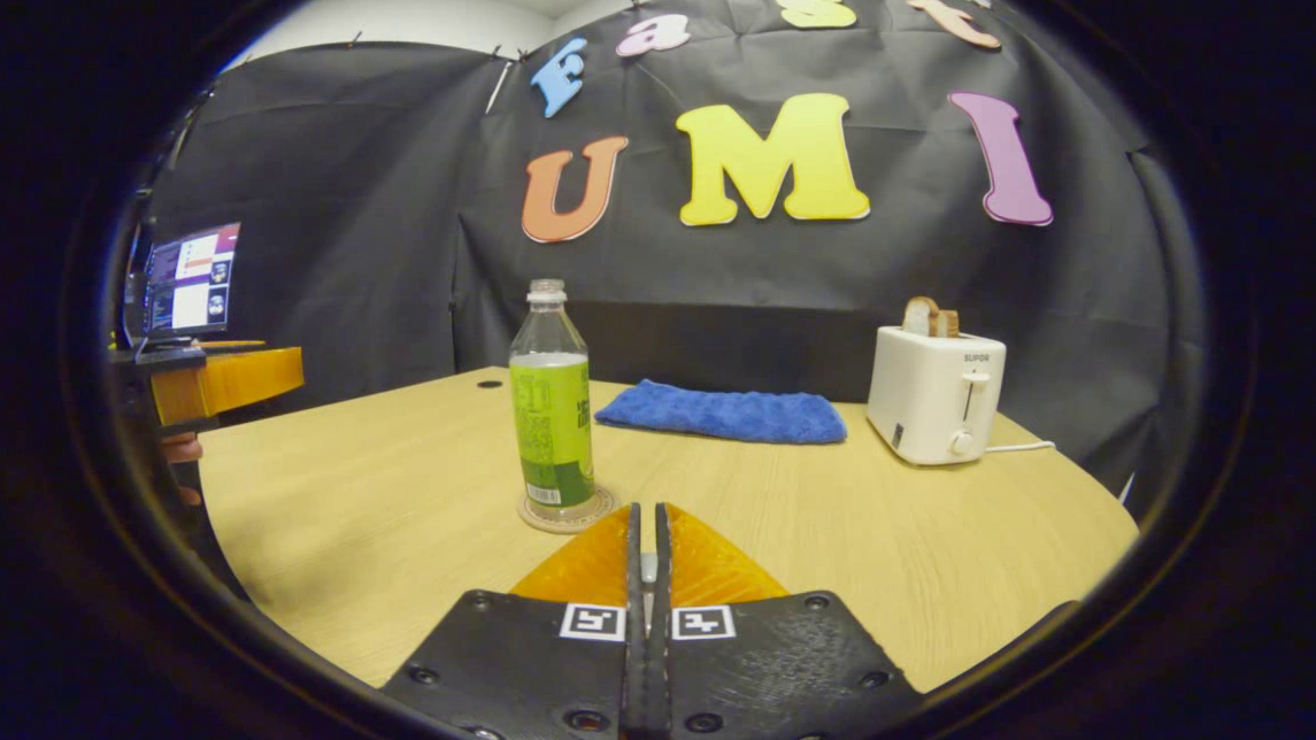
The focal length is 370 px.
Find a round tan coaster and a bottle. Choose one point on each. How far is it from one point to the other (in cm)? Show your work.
Round tan coaster: pixel (566, 527), depth ~ 24.9 cm
Bottle: pixel (545, 355), depth ~ 24.0 cm
Gap across the image ~ 15.4 cm
Depth gap = 24.9 - 24.0 = 0.9 cm
Distance = sqrt(gap across the image**2 + depth gap**2) = sqrt(15.4**2 + 0.9**2) = 15.4 cm
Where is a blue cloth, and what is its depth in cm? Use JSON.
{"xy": [766, 418], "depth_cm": 49.7}
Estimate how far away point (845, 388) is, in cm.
57.1
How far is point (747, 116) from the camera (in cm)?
60.4
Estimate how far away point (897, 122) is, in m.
0.44
